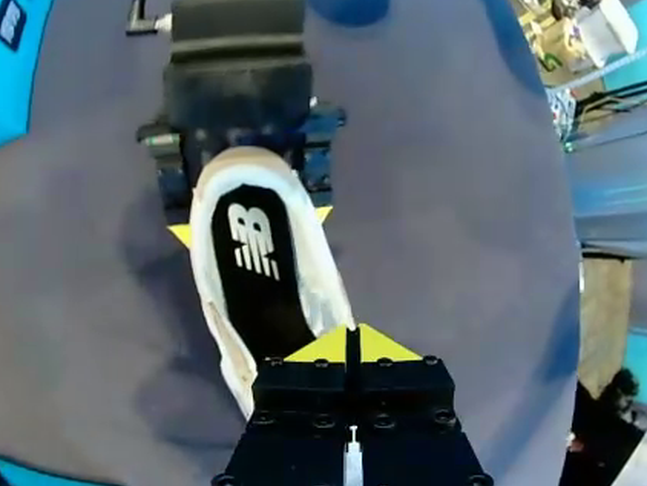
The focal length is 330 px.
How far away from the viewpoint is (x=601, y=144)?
516 mm

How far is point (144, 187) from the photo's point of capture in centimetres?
25.3

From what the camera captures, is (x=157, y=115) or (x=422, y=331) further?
(x=422, y=331)

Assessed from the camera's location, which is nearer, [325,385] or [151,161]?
[325,385]

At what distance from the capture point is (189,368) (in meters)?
0.27

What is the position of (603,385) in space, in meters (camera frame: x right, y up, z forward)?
(1.878, -1.096, 1.463)

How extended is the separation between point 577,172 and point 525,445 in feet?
1.98

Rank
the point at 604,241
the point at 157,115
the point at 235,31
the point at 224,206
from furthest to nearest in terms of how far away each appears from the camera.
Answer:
the point at 604,241, the point at 157,115, the point at 224,206, the point at 235,31

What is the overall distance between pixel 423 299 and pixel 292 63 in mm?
254

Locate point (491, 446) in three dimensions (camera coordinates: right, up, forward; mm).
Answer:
(218, -292, 340)

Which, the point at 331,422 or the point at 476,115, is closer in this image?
the point at 331,422

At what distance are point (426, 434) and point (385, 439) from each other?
1.0 cm

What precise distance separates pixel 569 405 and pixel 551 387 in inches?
3.75

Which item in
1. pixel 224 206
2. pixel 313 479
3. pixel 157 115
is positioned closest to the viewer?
pixel 313 479

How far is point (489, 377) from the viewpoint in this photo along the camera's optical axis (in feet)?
1.08

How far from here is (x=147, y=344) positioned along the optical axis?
0.26 m

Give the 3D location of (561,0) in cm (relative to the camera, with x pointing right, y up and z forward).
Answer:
(160.5, 160.8, 127.8)

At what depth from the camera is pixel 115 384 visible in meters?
0.25

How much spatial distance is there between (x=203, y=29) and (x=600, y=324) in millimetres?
2225

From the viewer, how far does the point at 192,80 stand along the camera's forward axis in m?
0.12

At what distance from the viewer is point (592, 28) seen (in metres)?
0.95

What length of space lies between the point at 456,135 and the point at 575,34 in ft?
5.27

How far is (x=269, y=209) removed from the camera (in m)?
0.23
